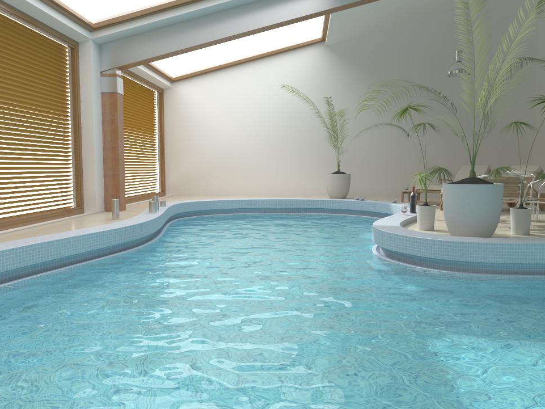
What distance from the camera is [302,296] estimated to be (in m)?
4.24

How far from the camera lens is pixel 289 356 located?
114 inches

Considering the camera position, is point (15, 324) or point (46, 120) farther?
point (46, 120)

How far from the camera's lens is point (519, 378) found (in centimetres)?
259

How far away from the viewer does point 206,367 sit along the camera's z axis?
2.76 meters

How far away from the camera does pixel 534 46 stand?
13484 mm

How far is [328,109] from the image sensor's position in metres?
13.3

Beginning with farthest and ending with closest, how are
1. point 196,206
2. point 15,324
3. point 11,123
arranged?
point 196,206 > point 11,123 > point 15,324

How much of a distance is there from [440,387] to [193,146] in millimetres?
12446

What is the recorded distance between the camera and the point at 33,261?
5020 mm

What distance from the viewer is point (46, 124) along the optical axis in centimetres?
825

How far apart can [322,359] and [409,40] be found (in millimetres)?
12550

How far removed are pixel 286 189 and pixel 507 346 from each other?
37.0 ft

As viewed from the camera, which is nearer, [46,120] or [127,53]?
[46,120]

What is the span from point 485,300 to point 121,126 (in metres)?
7.42

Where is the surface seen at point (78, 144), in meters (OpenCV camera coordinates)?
(-3.41, -1.05, 8.90)

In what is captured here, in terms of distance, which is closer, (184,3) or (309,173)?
(184,3)

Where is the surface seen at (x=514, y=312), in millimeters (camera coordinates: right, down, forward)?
(1824, 816, 3756)

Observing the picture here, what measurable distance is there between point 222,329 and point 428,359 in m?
1.35

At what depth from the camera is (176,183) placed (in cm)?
1438

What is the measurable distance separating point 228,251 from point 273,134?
8.03 metres

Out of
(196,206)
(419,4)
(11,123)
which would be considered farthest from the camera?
(419,4)

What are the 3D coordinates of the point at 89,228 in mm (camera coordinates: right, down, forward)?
(-2263, 295, 6244)
